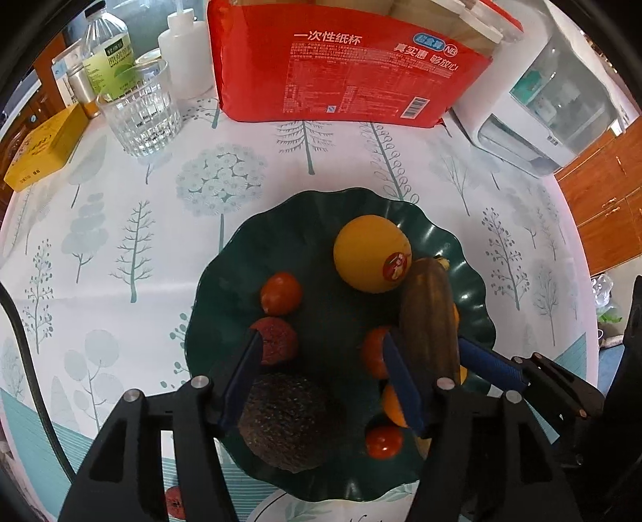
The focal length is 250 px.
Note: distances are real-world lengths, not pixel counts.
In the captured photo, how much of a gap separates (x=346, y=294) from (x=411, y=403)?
0.115 meters

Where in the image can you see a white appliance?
[554, 109]

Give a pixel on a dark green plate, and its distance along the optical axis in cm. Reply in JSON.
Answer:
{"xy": [305, 205], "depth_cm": 18.2}

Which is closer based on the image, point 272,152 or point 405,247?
point 405,247

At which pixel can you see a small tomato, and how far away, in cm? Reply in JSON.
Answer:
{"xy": [281, 293], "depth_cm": 15.7}

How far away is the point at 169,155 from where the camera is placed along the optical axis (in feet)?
0.667

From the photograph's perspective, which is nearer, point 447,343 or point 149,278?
point 447,343

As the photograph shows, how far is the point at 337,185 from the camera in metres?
0.222

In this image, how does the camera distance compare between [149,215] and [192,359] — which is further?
[149,215]

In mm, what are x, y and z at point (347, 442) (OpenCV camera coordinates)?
(21, 130, 154)

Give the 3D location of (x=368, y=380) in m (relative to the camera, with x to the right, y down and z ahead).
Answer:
(0.037, 0.081, 0.171)

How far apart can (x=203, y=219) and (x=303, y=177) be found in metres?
0.099

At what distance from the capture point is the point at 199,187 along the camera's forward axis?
0.199m

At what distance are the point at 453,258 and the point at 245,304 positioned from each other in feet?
0.575

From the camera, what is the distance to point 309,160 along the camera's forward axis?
0.741 ft

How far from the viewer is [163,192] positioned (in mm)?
191

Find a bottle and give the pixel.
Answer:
(110, 52)

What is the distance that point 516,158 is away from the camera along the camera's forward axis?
296 millimetres

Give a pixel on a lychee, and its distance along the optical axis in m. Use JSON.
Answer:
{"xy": [275, 341], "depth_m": 0.145}

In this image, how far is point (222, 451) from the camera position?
0.142m

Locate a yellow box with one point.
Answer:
[40, 153]

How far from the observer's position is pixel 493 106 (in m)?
0.205

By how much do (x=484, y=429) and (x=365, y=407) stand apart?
116 millimetres
